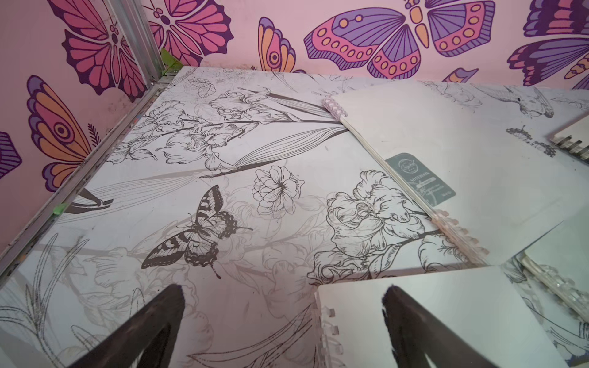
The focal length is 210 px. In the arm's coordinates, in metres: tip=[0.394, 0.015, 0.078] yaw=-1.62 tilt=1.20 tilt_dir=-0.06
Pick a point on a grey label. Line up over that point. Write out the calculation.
Grey label: pixel (426, 183)
Where the gripper would land: (283, 325)
Offset right in the picture ≈ 0.152 m
Offset up in the picture ≈ 0.118 m
Picture right, in the arm's axes = (cos(yaw), sin(yaw)) = (cos(-1.62), sin(-1.62)) = (-0.049, -0.999)
Picture up, in the arm's axes = (-sin(yaw), cos(yaw)) = (0.999, -0.049)
Move = offset right · picture right + offset up · picture up = 0.152 · (-0.049, -0.999) + 0.118 · (0.999, -0.049) = (0.110, -0.158) m
Goal = tip + move = (0.394, 0.015) + (0.110, -0.158) = (0.504, -0.143) m
Distance to move = √(0.110² + (-0.158)²) = 0.193 m
Lined up to begin with (within 0.02 m)? 0.193 ≥ 0.02, so no
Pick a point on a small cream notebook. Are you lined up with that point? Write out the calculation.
Small cream notebook: pixel (491, 189)
Where the gripper would land: (283, 325)
Offset right in the picture ≈ 0.218 m
Offset up in the picture ≈ 0.110 m
Picture right, in the arm's axes = (cos(yaw), sin(yaw)) = (cos(-1.62), sin(-1.62)) = (-0.049, -0.999)
Picture up, in the arm's axes = (-sin(yaw), cos(yaw)) = (0.999, -0.049)
Move = offset right · picture right + offset up · picture up = 0.218 · (-0.049, -0.999) + 0.110 · (0.999, -0.049) = (0.099, -0.223) m
Goal = tip + move = (0.394, 0.015) + (0.099, -0.223) = (0.493, -0.208) m
Distance to move = √(0.099² + (-0.223)²) = 0.244 m
Lined up (within 0.02 m)? 0.244 ≥ 0.02, so no
